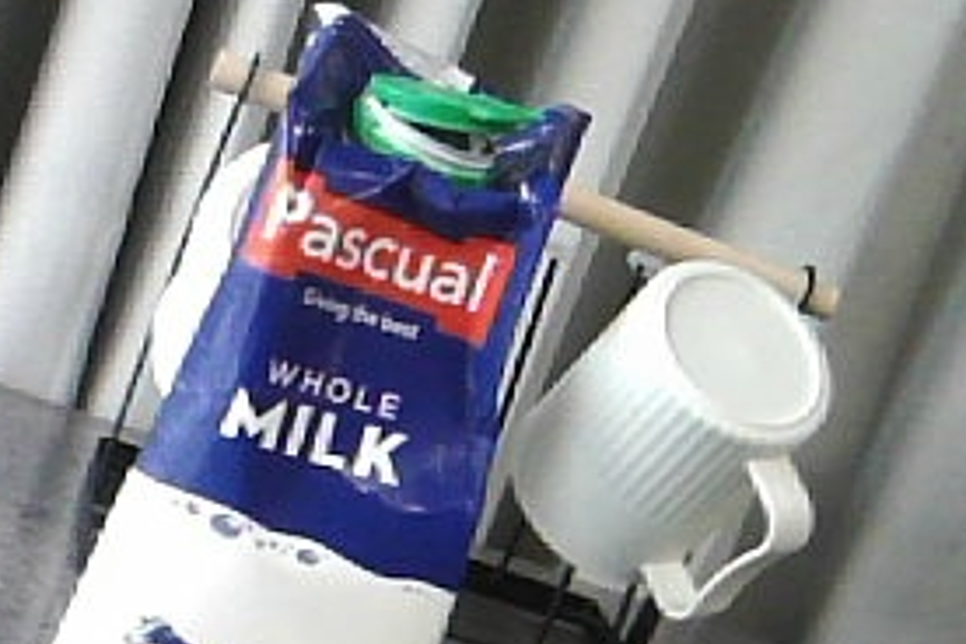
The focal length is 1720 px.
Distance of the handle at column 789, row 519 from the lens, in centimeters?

56

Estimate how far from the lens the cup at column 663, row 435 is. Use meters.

0.57

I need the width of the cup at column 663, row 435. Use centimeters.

12

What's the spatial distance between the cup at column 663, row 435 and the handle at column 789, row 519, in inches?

2

